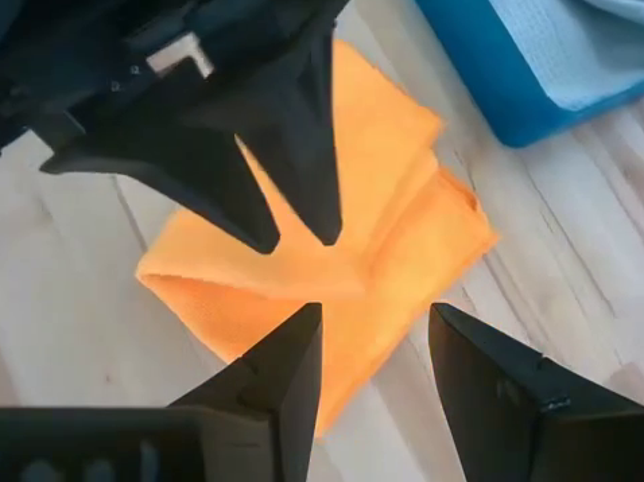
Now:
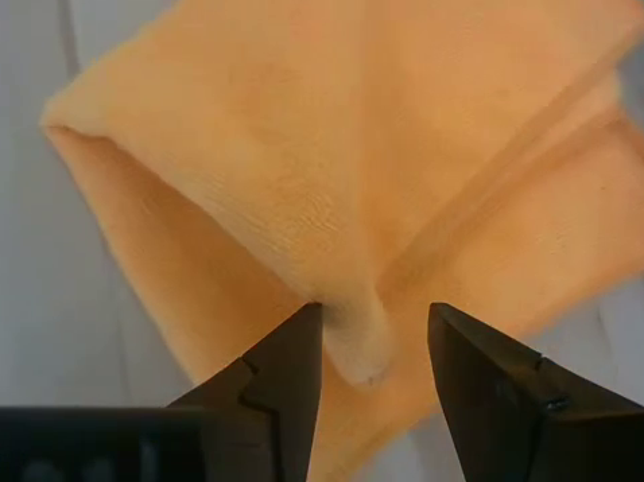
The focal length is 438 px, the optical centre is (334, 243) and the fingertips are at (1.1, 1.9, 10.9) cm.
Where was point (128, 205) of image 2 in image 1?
[198, 308]
